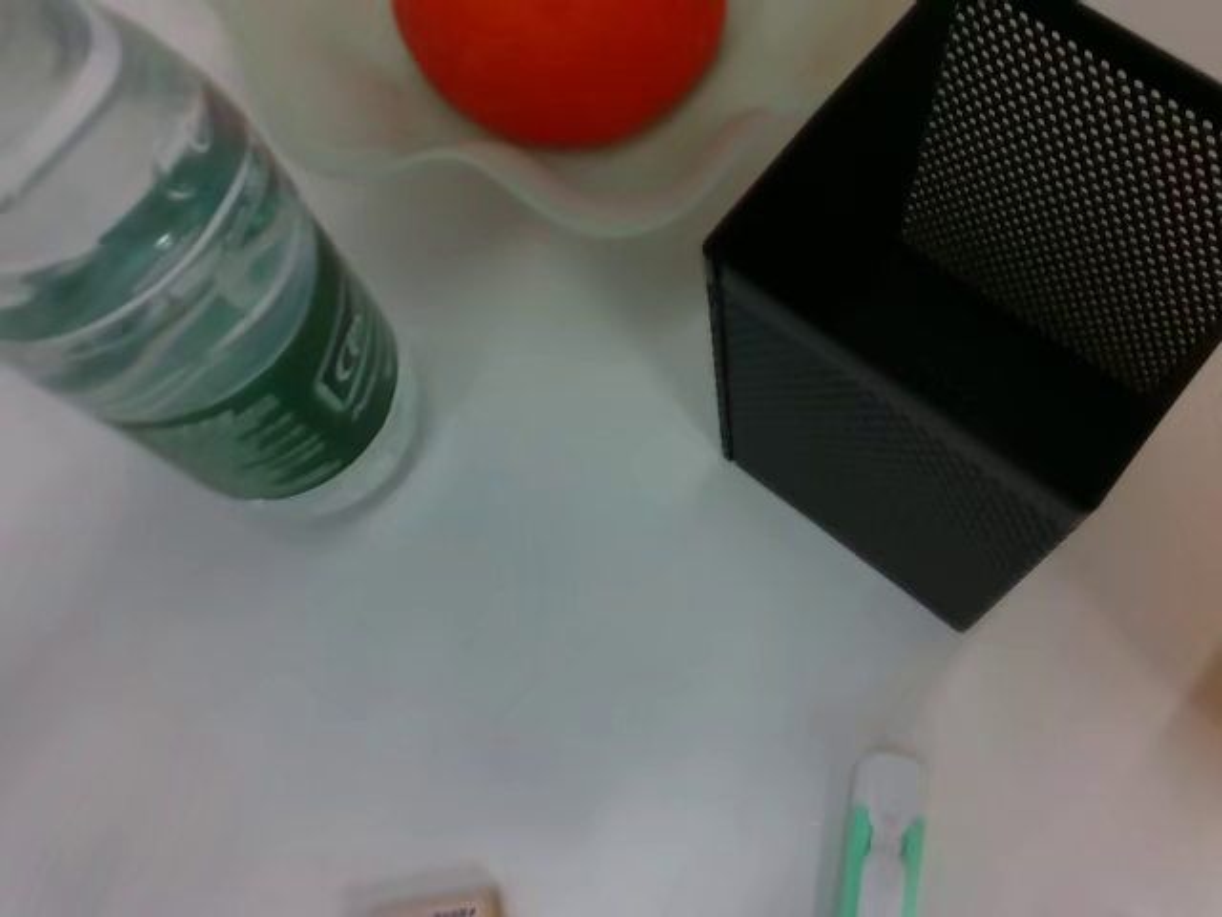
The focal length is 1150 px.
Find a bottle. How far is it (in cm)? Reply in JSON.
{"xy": [210, 344], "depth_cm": 20.5}
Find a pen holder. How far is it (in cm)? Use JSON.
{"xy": [955, 383], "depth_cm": 28.3}
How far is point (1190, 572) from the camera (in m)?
0.268
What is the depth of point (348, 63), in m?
0.318
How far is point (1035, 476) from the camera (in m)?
0.172
